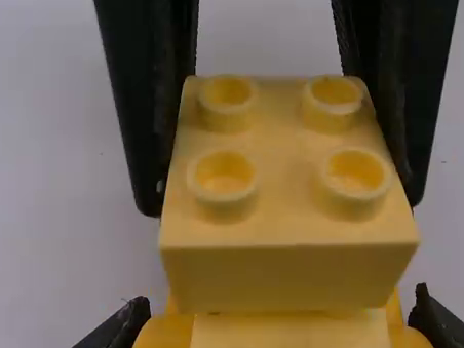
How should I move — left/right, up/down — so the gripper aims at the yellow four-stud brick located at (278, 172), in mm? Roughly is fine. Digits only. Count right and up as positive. 1, 48
